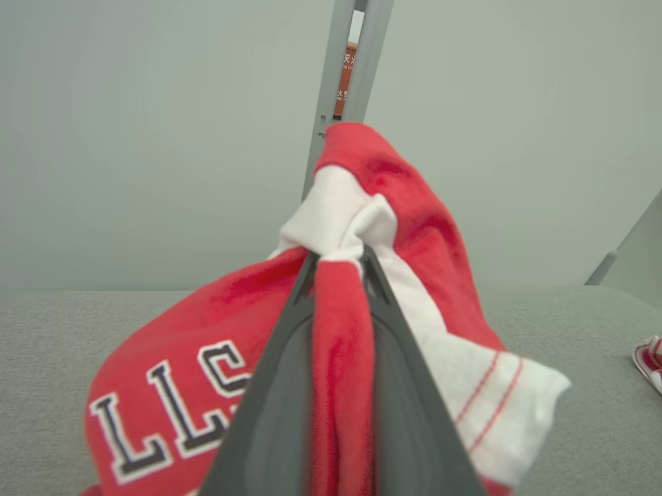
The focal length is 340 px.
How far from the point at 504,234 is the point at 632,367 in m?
0.476

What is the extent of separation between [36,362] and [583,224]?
44.47 inches

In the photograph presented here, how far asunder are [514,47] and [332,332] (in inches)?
27.21

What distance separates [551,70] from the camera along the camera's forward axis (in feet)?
1.991

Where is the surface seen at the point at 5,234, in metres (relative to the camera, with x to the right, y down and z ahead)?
(-0.545, -0.022, 0.543)

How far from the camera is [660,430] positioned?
33.2 centimetres

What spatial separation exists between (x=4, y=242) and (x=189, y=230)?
11.89 inches

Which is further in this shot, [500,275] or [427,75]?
[500,275]

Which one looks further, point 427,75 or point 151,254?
point 151,254

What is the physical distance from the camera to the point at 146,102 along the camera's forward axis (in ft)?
1.599

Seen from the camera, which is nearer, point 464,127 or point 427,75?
point 427,75

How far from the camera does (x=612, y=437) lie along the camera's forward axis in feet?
1.022

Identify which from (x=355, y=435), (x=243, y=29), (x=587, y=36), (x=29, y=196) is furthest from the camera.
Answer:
(x=587, y=36)

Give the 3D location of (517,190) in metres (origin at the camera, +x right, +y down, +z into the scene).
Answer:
(0.426, -0.132, 0.763)

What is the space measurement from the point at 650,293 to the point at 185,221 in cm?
179.7

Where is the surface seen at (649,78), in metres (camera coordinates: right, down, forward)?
(0.675, -0.360, 0.673)

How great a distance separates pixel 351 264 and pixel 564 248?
1073 mm

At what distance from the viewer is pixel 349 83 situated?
543 millimetres

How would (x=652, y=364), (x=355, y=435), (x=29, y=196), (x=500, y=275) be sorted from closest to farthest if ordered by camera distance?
(x=355, y=435) → (x=652, y=364) → (x=29, y=196) → (x=500, y=275)

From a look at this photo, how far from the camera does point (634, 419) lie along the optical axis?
1.097 ft

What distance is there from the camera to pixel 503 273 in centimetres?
93.4

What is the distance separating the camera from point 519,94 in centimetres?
62.0

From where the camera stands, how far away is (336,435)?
0.068m
